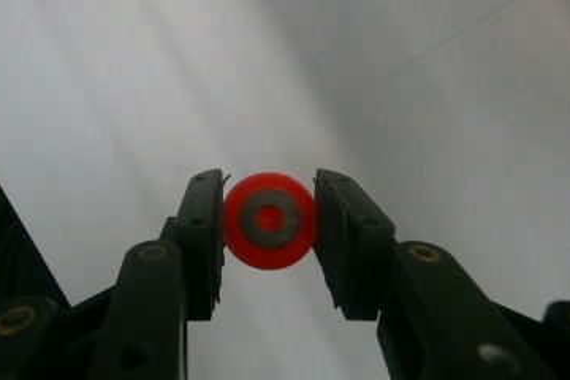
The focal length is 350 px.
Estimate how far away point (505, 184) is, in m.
0.18
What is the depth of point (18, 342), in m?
0.05
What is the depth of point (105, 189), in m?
0.19
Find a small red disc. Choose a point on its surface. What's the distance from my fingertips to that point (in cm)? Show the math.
Where the fingertips would meet: pixel (268, 209), depth: about 11.2 cm
Small red disc: pixel (268, 203), depth: about 9.6 cm
Ahead = object depth - fingertip depth = 9.6 - 11.2 = -1.6 cm
Right of the fingertips: about -0.1 cm
Down from the fingertips: about -0.3 cm
Distance = sqrt(ahead^2 + right^2 + down^2) = sqrt((-1.6)^2 + (-0.1)^2 + (-0.3)^2) = 1.6 cm
